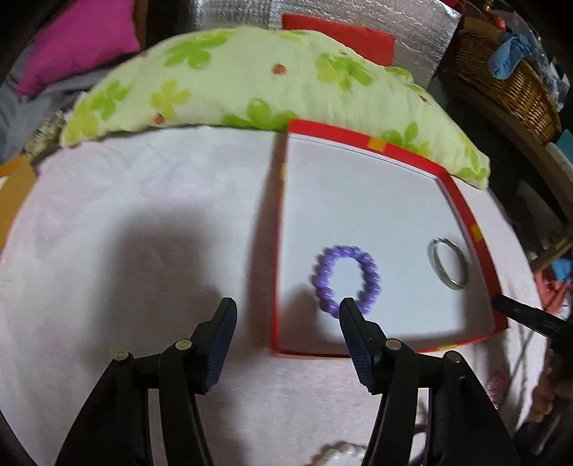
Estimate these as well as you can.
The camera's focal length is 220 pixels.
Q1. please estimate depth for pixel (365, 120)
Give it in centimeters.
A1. 26.6 cm

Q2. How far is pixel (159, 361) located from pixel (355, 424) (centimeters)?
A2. 13.2 cm

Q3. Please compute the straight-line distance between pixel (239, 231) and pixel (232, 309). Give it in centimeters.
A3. 8.0 cm

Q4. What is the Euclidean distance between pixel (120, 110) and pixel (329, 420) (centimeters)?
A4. 42.1 cm

